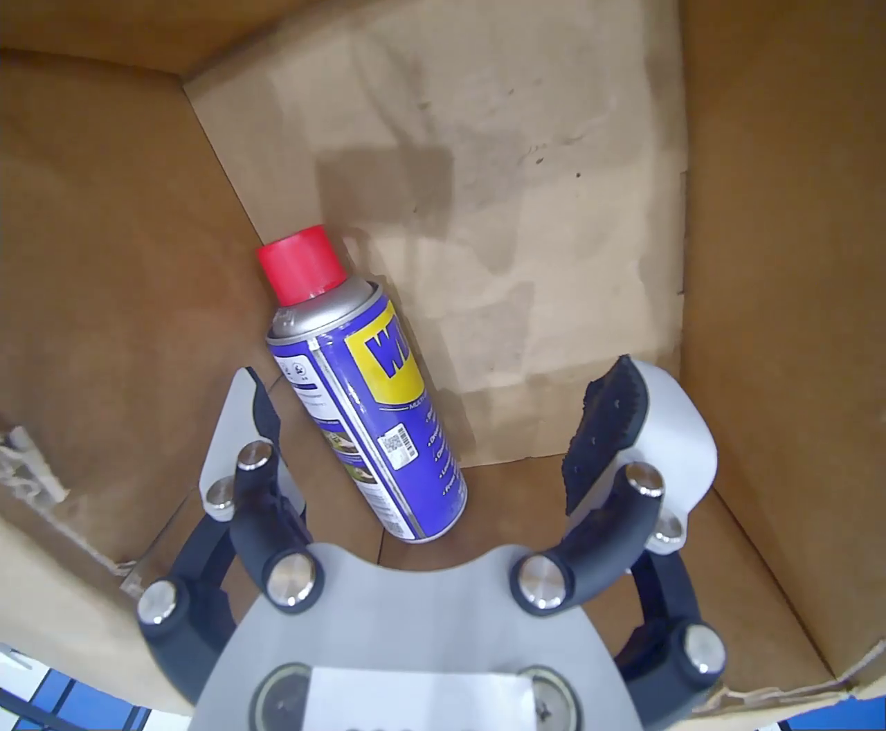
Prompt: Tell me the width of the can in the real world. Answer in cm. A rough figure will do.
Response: Around 6 centimetres, I'd say.

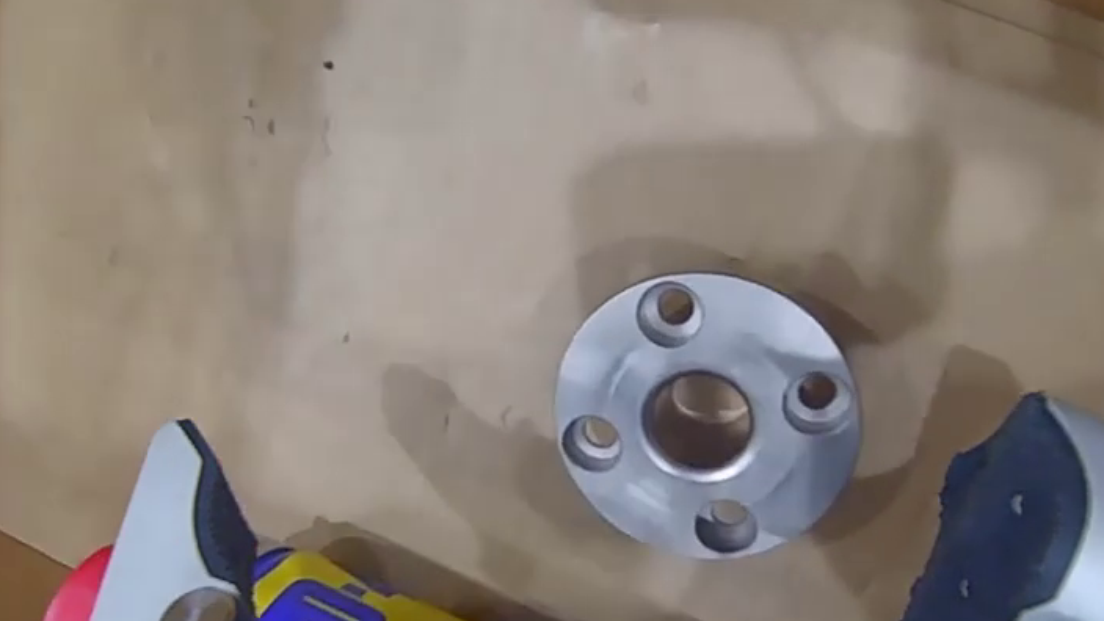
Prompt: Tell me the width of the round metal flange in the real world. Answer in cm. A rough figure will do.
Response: Around 6 centimetres, I'd say.

